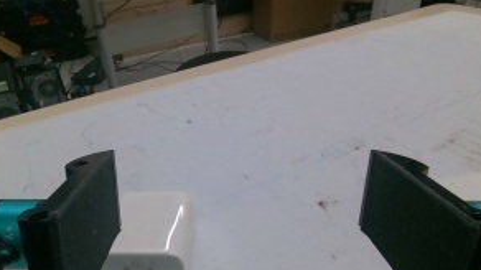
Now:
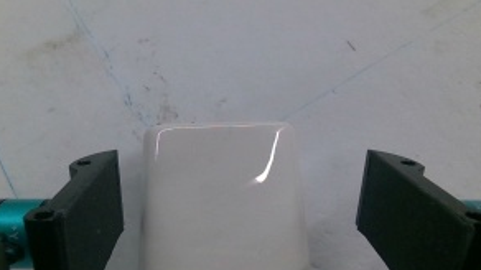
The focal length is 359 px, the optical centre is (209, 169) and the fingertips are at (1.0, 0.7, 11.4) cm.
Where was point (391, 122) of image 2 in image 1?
[263, 211]
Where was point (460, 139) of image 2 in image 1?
[302, 218]
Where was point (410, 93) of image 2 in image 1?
[277, 197]
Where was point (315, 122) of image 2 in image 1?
[219, 211]
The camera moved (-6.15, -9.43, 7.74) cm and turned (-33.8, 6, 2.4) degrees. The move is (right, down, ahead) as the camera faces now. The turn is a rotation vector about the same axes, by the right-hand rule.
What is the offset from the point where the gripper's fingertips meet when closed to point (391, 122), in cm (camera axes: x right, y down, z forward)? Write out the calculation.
Same point in image 1: (263, 211)
Lens distortion: small
Without the rotation = (263, 211) rotated by (33.8, -6, -2.4) degrees = (225, -16)
Parallax in x = 225 − 391 = -166 px
Pixels from centre = 225 − 209 = 16 px
Depth = (focal length × move right − pixels from centre × move ahead) ÷ parallax = (359 × (-6.15) − 16 × 7.74) ÷ (-166) = (-2207.85 − 123.84) ÷ (-166) = -2331.69 ÷ (-166) = 14.0 cm
Right of the camera = (x − centre x) × depth ÷ focal length = (391 − 209) × 14.0 ÷ 359 = 7.1 cm
Down from the camera = (y − centre y) × depth ÷ focal length = (122 − 169) × 14.0 ÷ 359 = -1.8 cm
From the fingertips = (right, down, depth) − fingertips = (7.1, -1.8, 14.0) − (1.0, 0.7, 11.4) = (6.1, -2.5, 2.6) cm
Would the fingertips close on that exact spot? no
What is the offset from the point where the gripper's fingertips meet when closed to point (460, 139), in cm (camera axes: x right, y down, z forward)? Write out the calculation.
Same point in image 1: (302, 218)
Lens distortion: small
Without the rotation = (302, 218) rotated by (33.8, -6, -2.4) degrees = (267, -9)
Parallax in x = 267 − 460 = -193 px
Pixels from centre = 267 − 209 = 58 px
Depth = (focal length × move right − pixels from centre × move ahead) ÷ parallax = (359 × (-6.15) − 58 × 7.74) ÷ (-193) = (-2207.85 − 448.92) ÷ (-193) = -2656.77 ÷ (-193) = 13.8 cm
Right of the camera = (x − centre x) × depth ÷ focal length = (460 − 209) × 13.8 ÷ 359 = 9.6 cm
Down from the camera = (y − centre y) × depth ÷ focal length = (139 − 169) × 13.8 ÷ 359 = -1.2 cm
From the fingertips = (right, down, depth) − fingertips = (9.6, -1.2, 13.8) − (1.0, 0.7, 11.4) = (8.6, -1.9, 2.4) cm
Would the fingertips close on that exact spot? no
